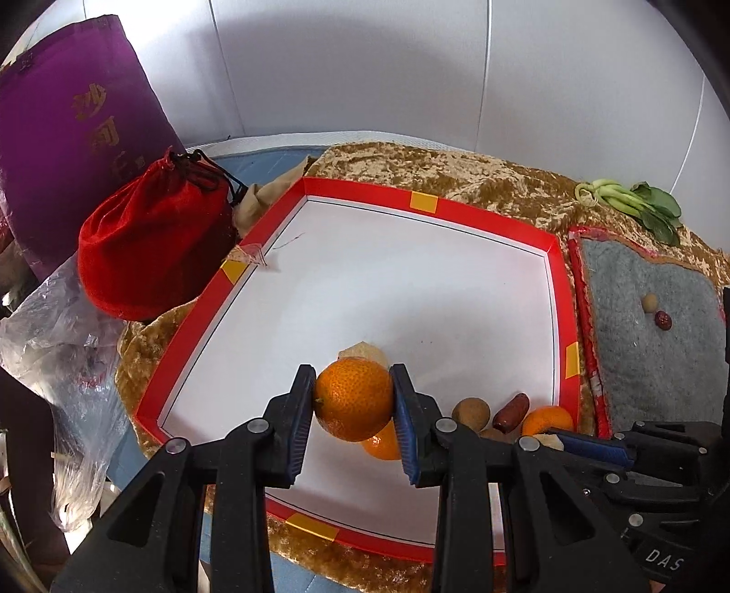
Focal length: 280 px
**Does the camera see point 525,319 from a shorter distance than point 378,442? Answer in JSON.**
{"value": false}

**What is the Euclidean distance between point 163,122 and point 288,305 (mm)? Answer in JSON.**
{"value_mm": 353}

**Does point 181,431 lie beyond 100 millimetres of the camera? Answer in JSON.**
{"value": true}

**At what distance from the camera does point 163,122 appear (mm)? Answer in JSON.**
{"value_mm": 278}

